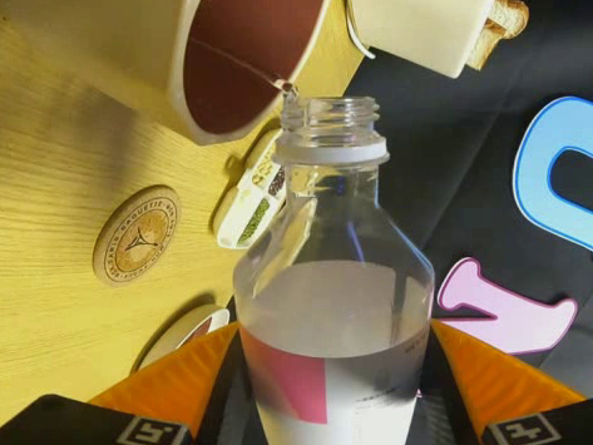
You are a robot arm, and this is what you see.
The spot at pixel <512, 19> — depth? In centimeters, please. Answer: About 38.4 centimeters
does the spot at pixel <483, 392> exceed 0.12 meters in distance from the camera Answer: Nope
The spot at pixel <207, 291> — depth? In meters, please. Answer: About 0.446 meters
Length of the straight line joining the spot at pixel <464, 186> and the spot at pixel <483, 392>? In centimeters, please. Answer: About 65.1 centimeters
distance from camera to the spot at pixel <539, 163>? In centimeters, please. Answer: About 65.2 centimeters
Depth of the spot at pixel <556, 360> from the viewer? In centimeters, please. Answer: About 66.1 centimeters
